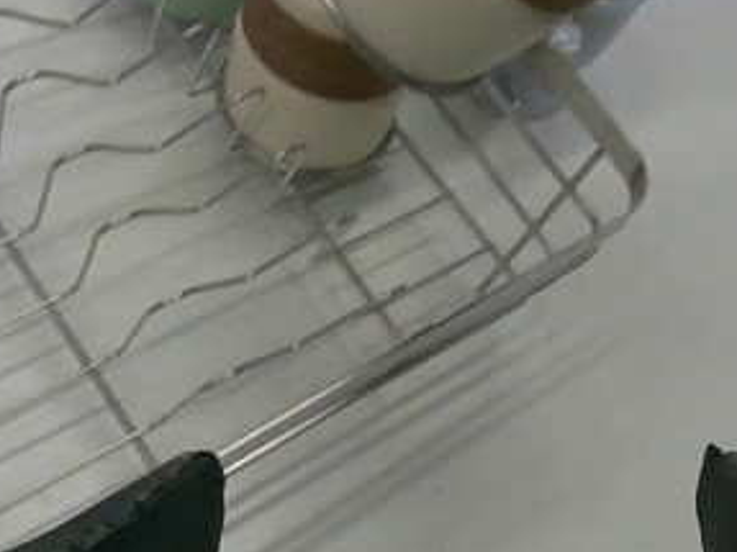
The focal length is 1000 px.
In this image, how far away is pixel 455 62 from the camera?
0.29m

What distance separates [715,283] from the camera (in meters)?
0.49

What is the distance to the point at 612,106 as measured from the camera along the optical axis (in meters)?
0.53

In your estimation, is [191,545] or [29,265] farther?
[29,265]

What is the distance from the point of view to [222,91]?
443 mm

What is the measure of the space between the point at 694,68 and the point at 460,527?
0.31 meters

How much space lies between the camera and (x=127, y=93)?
1.530 ft

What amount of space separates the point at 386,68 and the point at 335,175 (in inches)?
6.45

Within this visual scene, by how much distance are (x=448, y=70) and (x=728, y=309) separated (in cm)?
25.9

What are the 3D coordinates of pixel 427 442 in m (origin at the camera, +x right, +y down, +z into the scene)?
(0.025, 0.070, 0.414)

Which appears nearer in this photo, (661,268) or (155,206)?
(155,206)

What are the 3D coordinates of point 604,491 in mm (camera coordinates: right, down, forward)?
(102, 93, 420)

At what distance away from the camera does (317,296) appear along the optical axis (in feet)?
1.43

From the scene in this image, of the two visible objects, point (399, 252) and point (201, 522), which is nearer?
point (201, 522)

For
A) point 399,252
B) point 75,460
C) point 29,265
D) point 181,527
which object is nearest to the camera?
point 181,527

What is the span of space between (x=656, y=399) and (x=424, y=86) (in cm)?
21.8

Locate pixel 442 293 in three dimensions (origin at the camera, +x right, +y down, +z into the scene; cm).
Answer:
(3.4, 0.8, 45.1)

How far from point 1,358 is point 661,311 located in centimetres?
28.9

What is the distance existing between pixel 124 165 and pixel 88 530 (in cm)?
34.8

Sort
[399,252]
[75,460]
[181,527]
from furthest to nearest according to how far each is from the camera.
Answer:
[399,252] → [75,460] → [181,527]

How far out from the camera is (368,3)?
28.1 centimetres

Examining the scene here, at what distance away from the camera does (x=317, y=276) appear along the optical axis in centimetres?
44.1

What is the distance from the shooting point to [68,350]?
0.40 m
